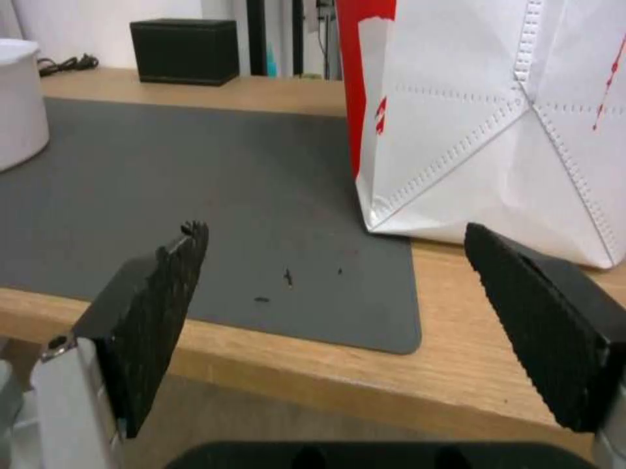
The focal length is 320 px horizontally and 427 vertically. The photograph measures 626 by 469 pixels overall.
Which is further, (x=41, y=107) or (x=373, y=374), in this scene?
(x=41, y=107)

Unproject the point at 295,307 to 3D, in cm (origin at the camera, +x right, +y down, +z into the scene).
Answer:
(-1.4, 4.0, 22.2)

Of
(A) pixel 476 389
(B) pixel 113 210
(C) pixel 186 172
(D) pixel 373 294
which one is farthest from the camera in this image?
(C) pixel 186 172

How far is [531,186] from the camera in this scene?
9.07 inches

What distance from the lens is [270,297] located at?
0.749 ft

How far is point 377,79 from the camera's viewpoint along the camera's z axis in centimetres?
24.2

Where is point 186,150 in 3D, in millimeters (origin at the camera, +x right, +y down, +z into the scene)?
(-175, -84, 424)

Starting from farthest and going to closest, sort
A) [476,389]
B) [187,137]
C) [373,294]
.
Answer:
[187,137] > [373,294] > [476,389]

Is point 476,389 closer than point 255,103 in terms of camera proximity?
Yes

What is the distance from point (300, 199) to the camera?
12.88 inches

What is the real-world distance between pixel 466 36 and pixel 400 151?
73 millimetres

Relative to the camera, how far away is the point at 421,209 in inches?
10.13

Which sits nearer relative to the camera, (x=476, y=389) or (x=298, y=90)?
(x=476, y=389)

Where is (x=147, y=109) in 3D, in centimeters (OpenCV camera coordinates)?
(-29.6, -16.3, 55.1)

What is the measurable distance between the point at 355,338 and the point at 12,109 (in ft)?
1.390

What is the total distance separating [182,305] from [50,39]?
1.092m

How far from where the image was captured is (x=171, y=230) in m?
0.288

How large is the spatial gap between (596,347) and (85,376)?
0.357 ft

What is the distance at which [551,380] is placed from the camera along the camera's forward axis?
8.3 cm

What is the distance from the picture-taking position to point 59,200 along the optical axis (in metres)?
0.327

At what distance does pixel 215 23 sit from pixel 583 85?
68.4 centimetres

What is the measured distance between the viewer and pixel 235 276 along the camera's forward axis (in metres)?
0.244
